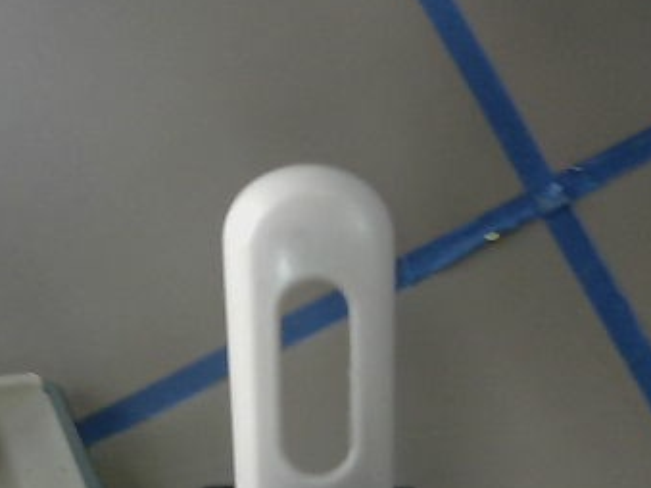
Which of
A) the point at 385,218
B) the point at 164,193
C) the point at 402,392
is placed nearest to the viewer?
the point at 385,218

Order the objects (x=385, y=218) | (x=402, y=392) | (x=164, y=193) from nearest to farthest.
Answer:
(x=385, y=218), (x=402, y=392), (x=164, y=193)

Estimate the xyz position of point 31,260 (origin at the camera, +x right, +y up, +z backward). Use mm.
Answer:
(-103, -6, -305)

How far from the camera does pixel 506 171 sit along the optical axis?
29.3cm

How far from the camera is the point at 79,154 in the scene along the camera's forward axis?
1.018 feet

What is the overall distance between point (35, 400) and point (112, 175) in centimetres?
8.1

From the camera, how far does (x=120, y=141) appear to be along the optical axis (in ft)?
1.02

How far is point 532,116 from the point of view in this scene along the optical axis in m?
0.29

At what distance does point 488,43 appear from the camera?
0.30 meters

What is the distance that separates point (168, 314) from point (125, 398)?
0.03m

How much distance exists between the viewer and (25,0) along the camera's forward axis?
0.32m

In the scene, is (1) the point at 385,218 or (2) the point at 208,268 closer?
(1) the point at 385,218

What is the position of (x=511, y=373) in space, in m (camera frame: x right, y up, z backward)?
(0.057, -0.040, -0.281)

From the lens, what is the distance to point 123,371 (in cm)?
29.4

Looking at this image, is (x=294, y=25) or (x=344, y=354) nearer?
(x=344, y=354)

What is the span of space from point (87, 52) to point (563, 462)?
211 mm

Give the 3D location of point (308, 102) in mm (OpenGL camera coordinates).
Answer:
(-6, 48, -304)

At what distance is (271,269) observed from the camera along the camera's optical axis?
13.2 centimetres

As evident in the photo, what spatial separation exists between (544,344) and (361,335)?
0.520 ft

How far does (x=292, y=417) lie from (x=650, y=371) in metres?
0.11

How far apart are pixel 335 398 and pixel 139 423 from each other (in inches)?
2.56

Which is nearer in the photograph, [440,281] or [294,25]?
[440,281]

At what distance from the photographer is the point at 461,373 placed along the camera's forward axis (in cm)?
28.2
